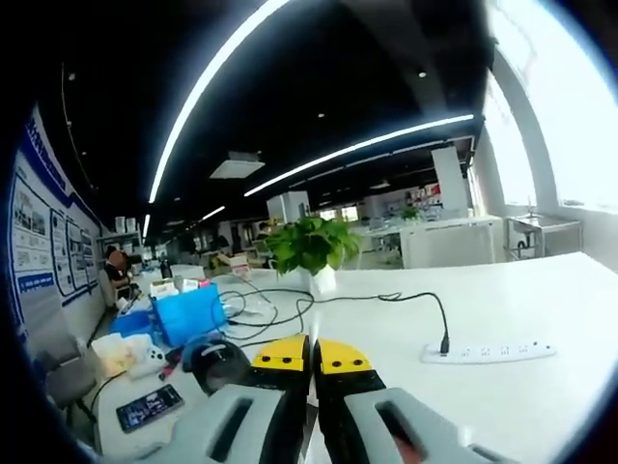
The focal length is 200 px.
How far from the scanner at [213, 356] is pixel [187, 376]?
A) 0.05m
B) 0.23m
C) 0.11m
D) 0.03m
B
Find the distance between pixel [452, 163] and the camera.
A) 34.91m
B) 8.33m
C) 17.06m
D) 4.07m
D
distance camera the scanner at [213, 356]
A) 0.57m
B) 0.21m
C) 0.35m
B
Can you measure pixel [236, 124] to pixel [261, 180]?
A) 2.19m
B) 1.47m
A
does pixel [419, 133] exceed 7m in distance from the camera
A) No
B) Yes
A
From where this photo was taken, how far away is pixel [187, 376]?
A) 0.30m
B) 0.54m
A
